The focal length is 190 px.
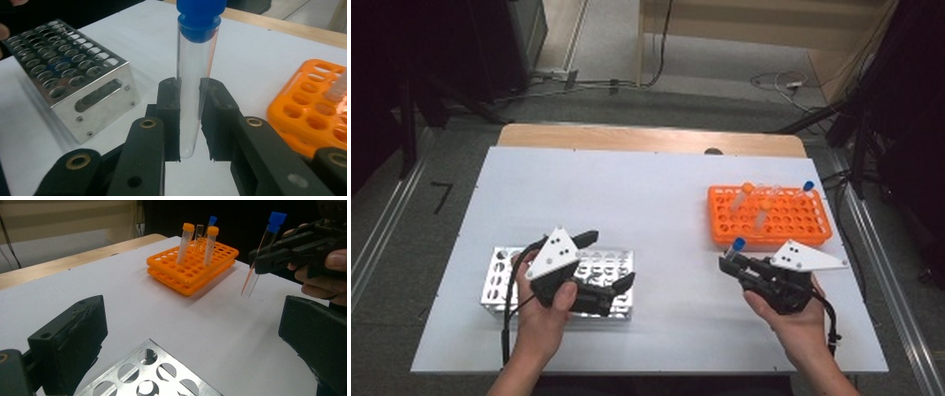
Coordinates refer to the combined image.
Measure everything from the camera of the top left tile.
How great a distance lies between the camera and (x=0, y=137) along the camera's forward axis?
27.6 cm

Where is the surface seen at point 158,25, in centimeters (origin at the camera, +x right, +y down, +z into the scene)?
(-3.7, -18.1, 47.5)

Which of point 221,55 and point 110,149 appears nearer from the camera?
point 110,149

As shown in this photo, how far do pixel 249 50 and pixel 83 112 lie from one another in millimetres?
301

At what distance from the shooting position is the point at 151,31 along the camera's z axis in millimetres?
455

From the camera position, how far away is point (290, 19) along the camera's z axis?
1814 millimetres

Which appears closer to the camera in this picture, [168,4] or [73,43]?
[73,43]

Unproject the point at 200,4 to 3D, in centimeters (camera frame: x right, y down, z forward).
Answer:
(0.8, -2.6, 5.3)

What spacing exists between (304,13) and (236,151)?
7.820 ft

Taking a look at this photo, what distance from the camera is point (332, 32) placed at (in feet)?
1.335

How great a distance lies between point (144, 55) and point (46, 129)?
0.209 m

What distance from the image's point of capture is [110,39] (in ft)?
1.466

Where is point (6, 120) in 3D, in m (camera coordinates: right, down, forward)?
(-0.258, 0.035, 0.298)

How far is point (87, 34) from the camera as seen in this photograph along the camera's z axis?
47.8cm

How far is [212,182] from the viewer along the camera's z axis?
19.9cm

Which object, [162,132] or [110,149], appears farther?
[110,149]

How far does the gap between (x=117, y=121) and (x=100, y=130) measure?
0.086ft

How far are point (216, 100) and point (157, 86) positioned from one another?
238 mm

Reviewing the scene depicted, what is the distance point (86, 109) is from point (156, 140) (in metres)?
0.196

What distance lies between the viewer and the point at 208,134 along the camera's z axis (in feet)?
0.294

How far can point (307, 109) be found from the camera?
0.626ft

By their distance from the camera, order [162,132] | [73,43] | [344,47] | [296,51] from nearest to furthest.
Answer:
[162,132]
[73,43]
[296,51]
[344,47]

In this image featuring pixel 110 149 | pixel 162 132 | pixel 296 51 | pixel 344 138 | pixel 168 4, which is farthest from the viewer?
pixel 168 4
